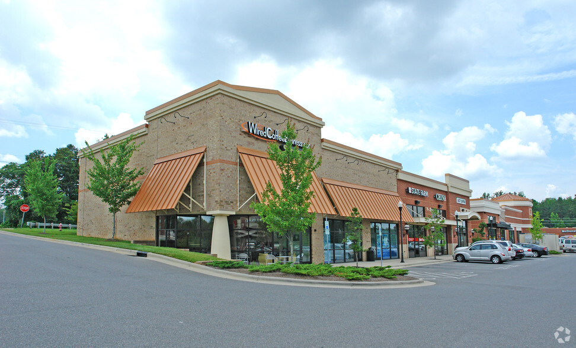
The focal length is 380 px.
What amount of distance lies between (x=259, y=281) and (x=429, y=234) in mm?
28481

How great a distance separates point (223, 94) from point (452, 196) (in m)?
33.8

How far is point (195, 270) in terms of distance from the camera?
49.2 feet

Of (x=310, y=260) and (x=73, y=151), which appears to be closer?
(x=310, y=260)

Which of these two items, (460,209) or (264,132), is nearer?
(264,132)

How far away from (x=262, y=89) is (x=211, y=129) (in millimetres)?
4555

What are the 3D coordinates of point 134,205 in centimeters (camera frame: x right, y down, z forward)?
(-921, 191, 2291)

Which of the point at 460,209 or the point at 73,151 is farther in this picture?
the point at 73,151

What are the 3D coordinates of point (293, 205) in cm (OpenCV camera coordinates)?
(26, 145, 1738)

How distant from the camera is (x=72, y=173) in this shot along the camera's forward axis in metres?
57.5

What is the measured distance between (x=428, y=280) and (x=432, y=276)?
217 centimetres

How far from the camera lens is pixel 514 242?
64188 millimetres

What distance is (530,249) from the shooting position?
1465 inches

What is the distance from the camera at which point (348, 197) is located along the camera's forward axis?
2758 cm

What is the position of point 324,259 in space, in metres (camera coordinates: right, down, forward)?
(2.42, 5.70, 25.34)

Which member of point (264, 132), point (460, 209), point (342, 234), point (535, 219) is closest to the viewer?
point (264, 132)

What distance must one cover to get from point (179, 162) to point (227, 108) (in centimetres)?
419

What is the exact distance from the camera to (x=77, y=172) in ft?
193

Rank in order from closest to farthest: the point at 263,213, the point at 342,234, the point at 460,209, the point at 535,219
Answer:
1. the point at 263,213
2. the point at 342,234
3. the point at 460,209
4. the point at 535,219

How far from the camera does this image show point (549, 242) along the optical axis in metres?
55.1

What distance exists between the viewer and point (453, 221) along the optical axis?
42.1m

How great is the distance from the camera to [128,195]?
23922 mm

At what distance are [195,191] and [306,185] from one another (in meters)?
7.26
